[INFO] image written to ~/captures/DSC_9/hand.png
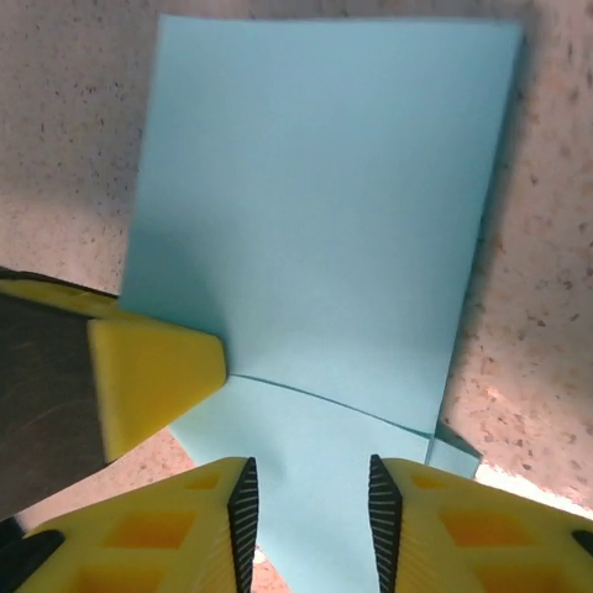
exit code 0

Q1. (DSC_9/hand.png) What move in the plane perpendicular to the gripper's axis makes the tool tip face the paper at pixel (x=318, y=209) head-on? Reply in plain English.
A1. To point right at the paper at pixel (x=318, y=209), I need to shift 0.1 cm right and 3.6 cm up.

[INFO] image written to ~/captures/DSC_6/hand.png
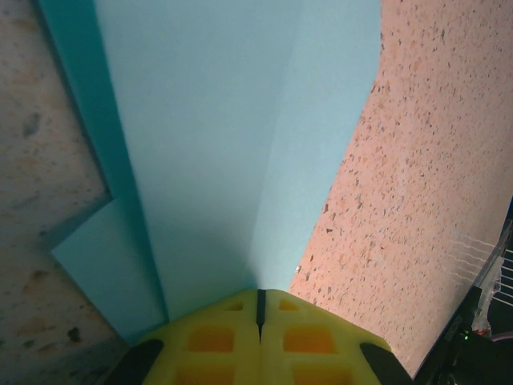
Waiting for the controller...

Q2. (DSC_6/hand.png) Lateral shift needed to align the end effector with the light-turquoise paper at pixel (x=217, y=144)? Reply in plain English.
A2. The lateral offset of the light-turquoise paper at pixel (x=217, y=144) from the gripper fingertips is 1.0 cm left.

